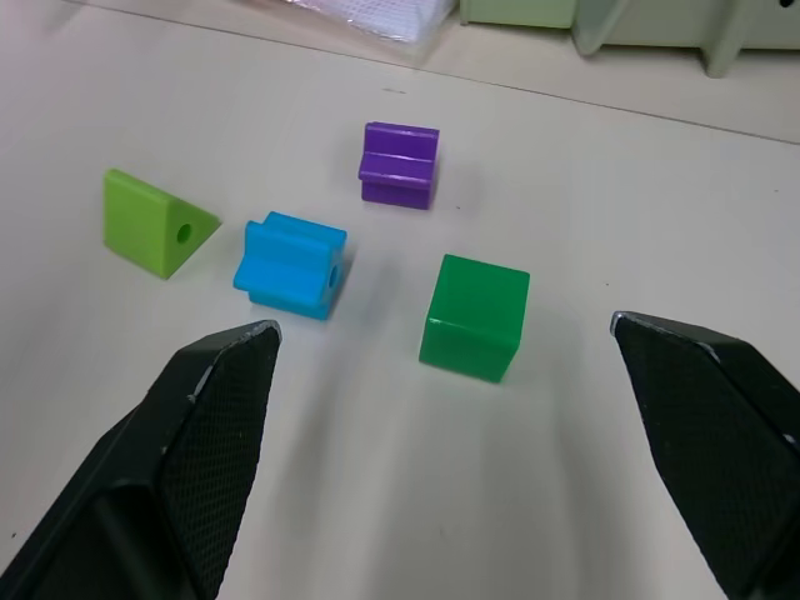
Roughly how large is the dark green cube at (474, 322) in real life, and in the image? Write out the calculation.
Actual span ≈ 3.7 cm
Edge pixels: (463, 374), (488, 264)
Apparent span = √((488 - 463)² + (374 - 264)²) = 113 px
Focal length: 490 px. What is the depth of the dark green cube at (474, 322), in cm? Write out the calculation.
Distance from the camera = focal length × actual span / apparent span = 490 × 3.7 / 113 = 16.0 cm
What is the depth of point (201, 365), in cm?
7.1
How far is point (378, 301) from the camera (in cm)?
17.9
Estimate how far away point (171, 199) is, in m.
0.173
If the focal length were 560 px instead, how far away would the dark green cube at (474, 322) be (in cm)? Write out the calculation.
Distance from the camera = focal length × actual span / apparent span = 560 × 3.7 / 113 = 18.3 cm
